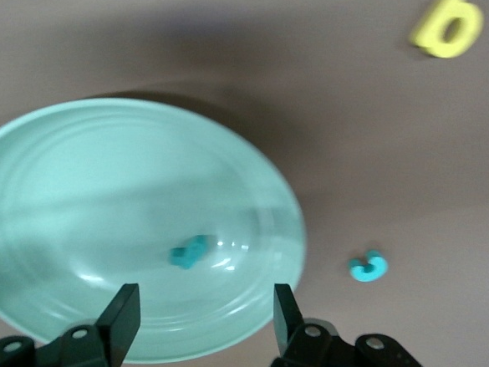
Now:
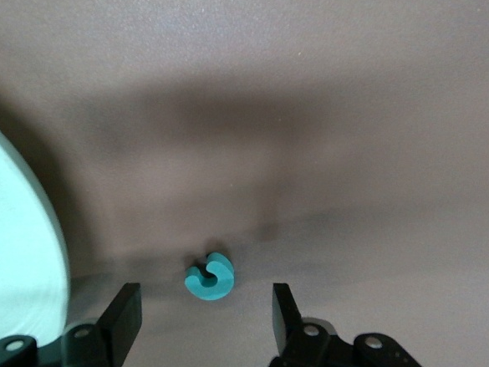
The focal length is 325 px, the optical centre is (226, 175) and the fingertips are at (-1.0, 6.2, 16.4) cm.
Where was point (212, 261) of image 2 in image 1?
[370, 256]
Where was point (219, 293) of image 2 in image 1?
[377, 275]
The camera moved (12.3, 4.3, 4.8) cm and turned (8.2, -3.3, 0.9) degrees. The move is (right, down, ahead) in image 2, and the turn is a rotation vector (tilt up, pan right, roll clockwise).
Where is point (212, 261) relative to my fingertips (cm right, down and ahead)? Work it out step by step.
Same point in image 1: (370, 256)
Lens distortion: small
With the camera's turn undone = (370, 256) rotated by (-8.2, 3.3, -0.9) degrees = (402, 308)
Disparity in x = 402 − 212 = 190 px
Pixels from centre = 402 − 226 = 176 px
Depth = (focal length × move right − pixels from centre × move ahead) / disparity = (325 × 12.3 − 176 × 4.8) / 190 = (3997.5 − 844.8) / 190 = 3152.7 / 190 = 16.6 cm
Right of the camera = (x − centre x) × depth / focal length = (212 − 226) × 16.6 / 325 = -0.7 cm
Down from the camera = (y − centre y) × depth / focal length = (261 − 175) × 16.6 / 325 = 4.4 cm
Offset = (right, down, depth) − fingertips = (-0.7, 4.4, 16.6) − (-1.0, 6.2, 16.4) = (0.3, -1.8, 0.2) cm
If I closed now, would that point be between the fingertips? maybe
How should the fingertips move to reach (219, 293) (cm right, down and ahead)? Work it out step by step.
Same point in image 1: (377, 275)
Lens distortion: small
With the camera's turn undone = (377, 275) rotated by (-8.2, 3.3, -0.9) degrees = (412, 330)
Disparity in x = 412 − 219 = 193 px
Pixels from centre = 412 − 226 = 186 px
Depth = (focal length × move right − pixels from centre × move ahead) / disparity = (325 × 12.3 − 186 × 4.8) / 193 = (3997.5 − 892.8) / 193 = 3104.7 / 193 = 16.1 cm
Right of the camera = (x − centre x) × depth / focal length = (219 − 226) × 16.1 / 325 = -0.3 cm
Down from the camera = (y − centre y) × depth / focal length = (293 − 175) × 16.1 / 325 = 5.8 cm
Offset = (right, down, depth) − fingertips = (-0.3, 5.8, 16.1) − (-1.0, 6.2, 16.4) = (0.7, -0.4, -0.3) cm
If I closed now, would that point be between the fingertips? yes
